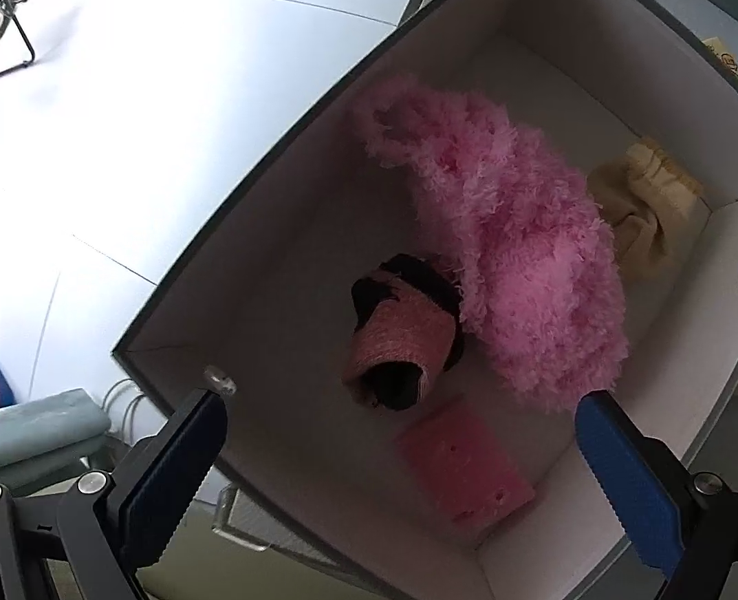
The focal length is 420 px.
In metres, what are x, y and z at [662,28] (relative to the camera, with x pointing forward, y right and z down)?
(0.139, 0.143, -0.132)

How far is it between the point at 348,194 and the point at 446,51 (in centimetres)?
9.3

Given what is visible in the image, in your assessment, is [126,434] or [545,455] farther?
[126,434]

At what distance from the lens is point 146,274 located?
2.637 ft

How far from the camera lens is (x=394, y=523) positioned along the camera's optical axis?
0.191 meters

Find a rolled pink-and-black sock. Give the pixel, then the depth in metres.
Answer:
(404,345), 0.172 metres

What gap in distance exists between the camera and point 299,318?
22.7 cm

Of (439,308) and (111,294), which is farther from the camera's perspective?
(111,294)

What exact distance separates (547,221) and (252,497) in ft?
0.508

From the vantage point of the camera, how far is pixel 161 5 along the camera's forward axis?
0.866m

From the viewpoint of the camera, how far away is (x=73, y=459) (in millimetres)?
675

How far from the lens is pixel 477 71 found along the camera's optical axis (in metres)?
0.223

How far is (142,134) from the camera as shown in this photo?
0.832m

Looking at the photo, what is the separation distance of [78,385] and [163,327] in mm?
907

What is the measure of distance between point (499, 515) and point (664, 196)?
0.187 metres

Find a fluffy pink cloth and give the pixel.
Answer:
(521, 241)

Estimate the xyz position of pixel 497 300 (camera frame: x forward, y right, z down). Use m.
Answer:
(0.172, 0.054, 0.001)

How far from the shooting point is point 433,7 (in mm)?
141

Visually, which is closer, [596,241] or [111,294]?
[596,241]

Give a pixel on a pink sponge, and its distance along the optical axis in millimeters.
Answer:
(465, 475), 198 millimeters

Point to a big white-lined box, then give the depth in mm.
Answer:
[232,241], 157 mm
